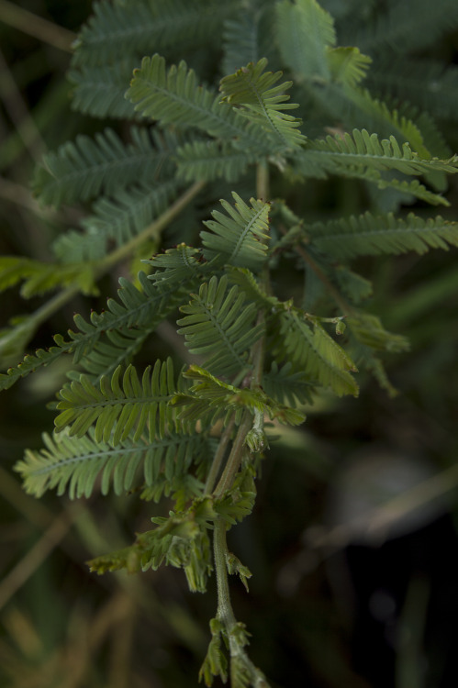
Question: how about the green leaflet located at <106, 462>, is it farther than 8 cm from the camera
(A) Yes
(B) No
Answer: (A) Yes

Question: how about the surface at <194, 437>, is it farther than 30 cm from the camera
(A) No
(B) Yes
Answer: (A) No

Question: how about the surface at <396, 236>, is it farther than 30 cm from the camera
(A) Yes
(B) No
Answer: (B) No

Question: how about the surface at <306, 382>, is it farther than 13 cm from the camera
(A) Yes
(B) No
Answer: (B) No

